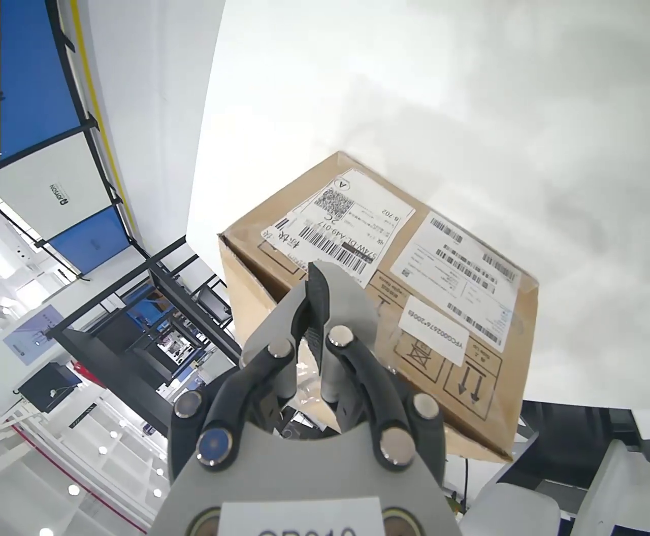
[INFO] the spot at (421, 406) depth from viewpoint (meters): 0.067
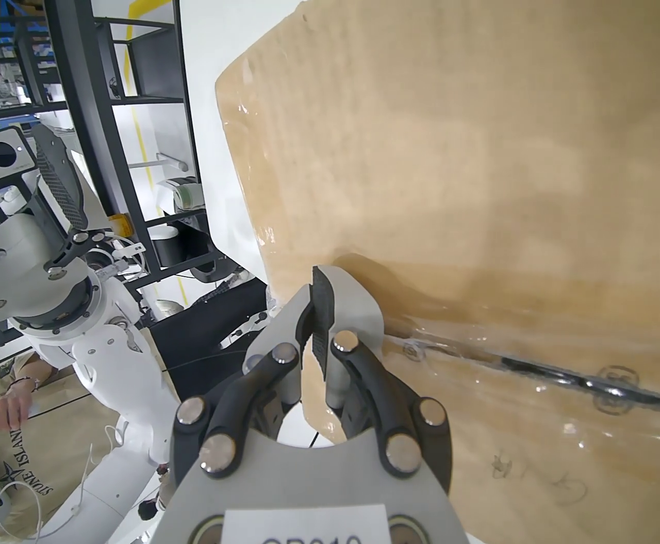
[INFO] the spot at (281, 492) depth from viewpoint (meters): 0.052
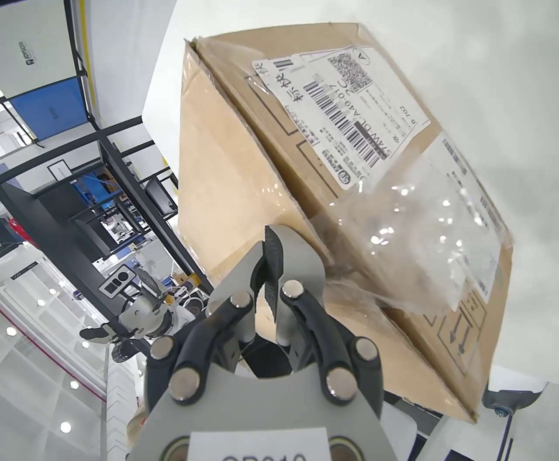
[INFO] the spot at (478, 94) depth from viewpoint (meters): 0.140
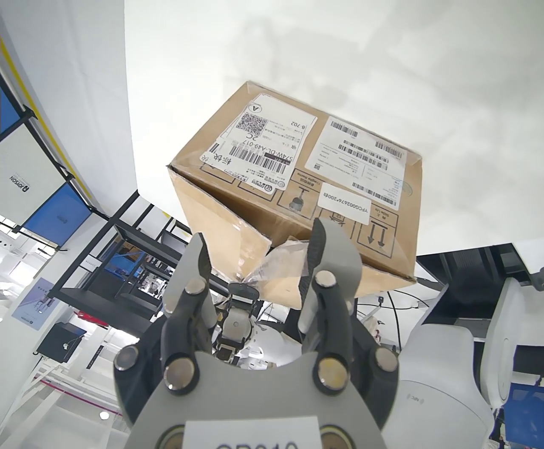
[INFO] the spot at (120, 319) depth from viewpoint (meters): 0.794
